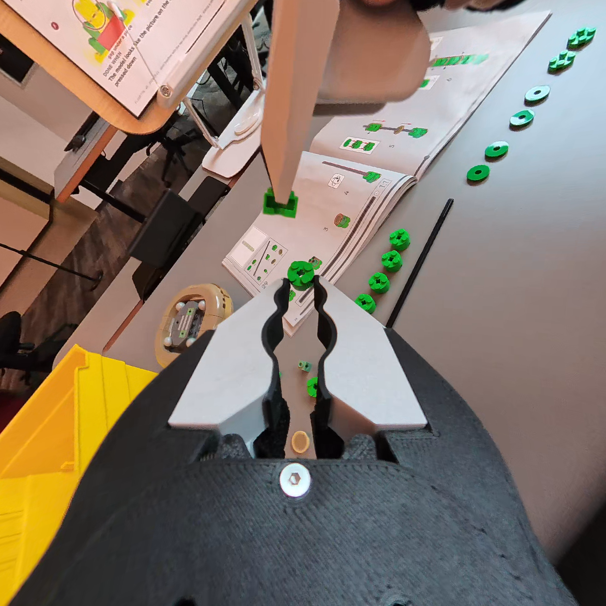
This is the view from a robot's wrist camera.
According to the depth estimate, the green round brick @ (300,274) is 6.0 inches from the camera.
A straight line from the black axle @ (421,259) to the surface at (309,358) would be 5.1 inches long.
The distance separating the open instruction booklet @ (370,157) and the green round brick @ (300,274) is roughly 8.2 inches.
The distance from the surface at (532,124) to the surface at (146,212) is 127.2 inches.
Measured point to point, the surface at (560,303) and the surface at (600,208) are 2.8 inches apart.
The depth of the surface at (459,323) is 7.2 inches.
